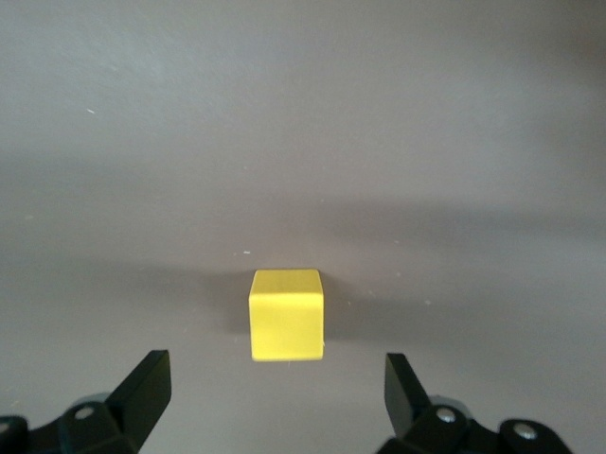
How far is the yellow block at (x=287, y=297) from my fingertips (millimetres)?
81 mm
